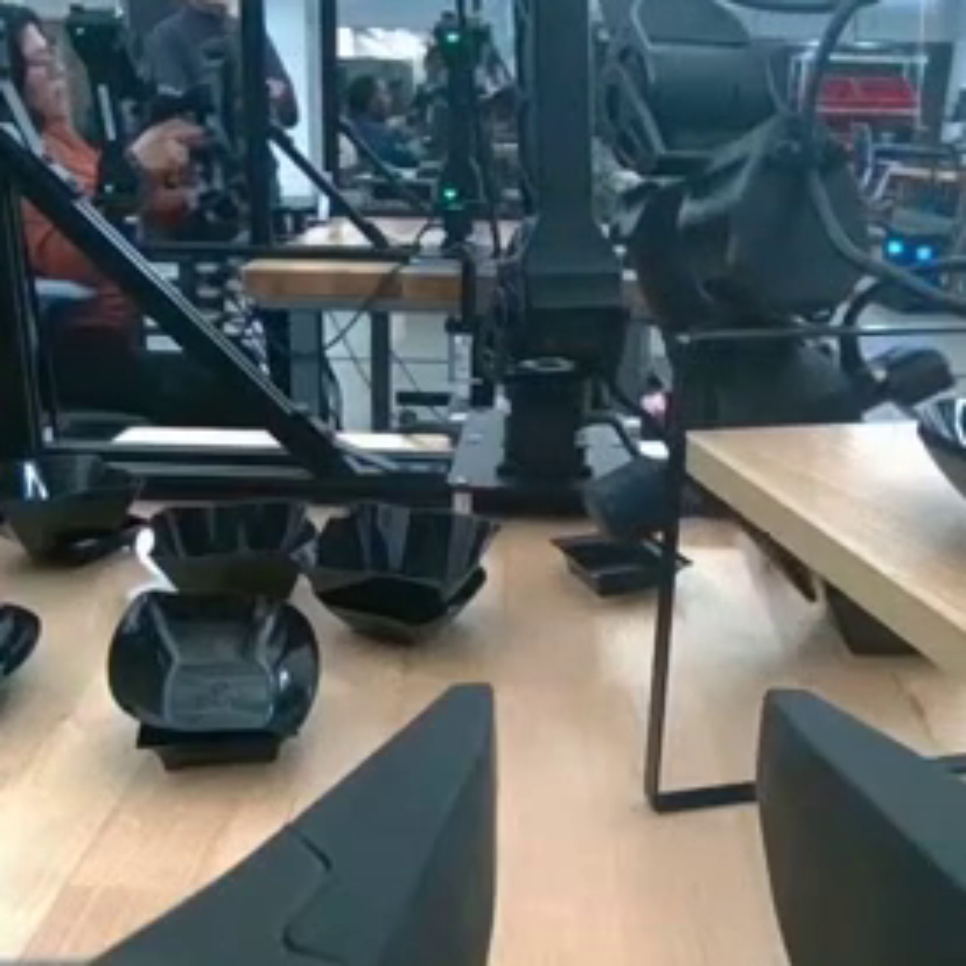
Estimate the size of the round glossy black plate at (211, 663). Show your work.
Physical span ≈ 8.9 cm
Edge pixels: (110, 680), (316, 680)
Span in the image = 316 - 110 = 206 px
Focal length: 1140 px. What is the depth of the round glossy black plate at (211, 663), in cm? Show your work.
Depth = focal length · physical span / span in the image = 1140 · 8.9 / 206 = 49.3 cm
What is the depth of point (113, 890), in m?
0.407
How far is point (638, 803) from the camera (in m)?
0.471
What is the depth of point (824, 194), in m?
0.467
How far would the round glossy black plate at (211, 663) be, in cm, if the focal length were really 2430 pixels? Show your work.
Depth = focal length · physical span / span in the image = 2430 · 8.9 / 206 = 105.0 cm
